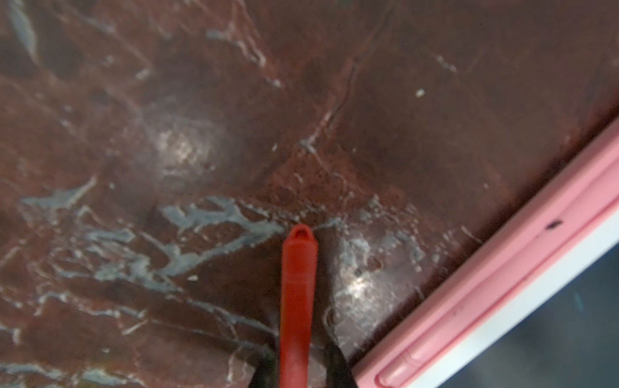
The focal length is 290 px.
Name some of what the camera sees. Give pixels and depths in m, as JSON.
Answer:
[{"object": "red pen", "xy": [295, 294], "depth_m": 0.081}]

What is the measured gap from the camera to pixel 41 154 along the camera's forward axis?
0.216ft

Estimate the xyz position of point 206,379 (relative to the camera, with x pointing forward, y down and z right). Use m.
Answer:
(0.097, 0.058, -0.035)

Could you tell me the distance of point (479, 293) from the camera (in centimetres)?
8.5

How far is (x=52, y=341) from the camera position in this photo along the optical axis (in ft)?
0.29

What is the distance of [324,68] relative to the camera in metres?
0.06

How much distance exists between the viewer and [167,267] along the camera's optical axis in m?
0.08

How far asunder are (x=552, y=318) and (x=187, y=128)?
0.12 m

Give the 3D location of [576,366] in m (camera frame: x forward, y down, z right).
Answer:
(0.101, 0.054, 0.089)

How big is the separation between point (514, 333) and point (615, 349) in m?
0.04

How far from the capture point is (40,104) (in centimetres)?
6.2

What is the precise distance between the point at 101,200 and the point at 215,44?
0.149ft

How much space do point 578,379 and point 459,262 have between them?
0.07 metres

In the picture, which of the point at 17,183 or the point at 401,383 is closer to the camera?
the point at 17,183

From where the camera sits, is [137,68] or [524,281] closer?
[137,68]

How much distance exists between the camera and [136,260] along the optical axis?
0.08 m

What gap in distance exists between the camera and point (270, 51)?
61mm

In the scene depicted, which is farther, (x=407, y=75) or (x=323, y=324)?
(x=323, y=324)
